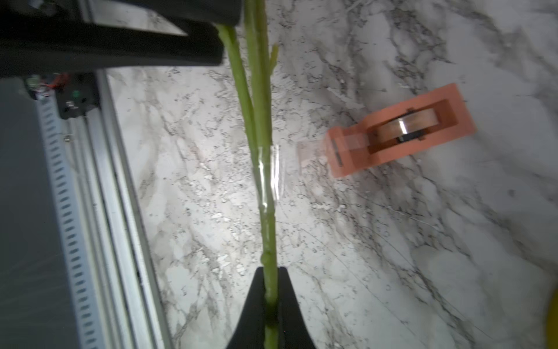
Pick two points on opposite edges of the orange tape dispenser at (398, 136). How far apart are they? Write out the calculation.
Real span ≈ 4.3 cm
Edge pixels: (389, 106), (405, 155)
Span in pixels = √((405 - 389)² + (155 - 106)²) = 52 px
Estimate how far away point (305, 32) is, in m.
0.254
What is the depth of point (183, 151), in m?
0.271
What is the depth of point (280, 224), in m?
0.241
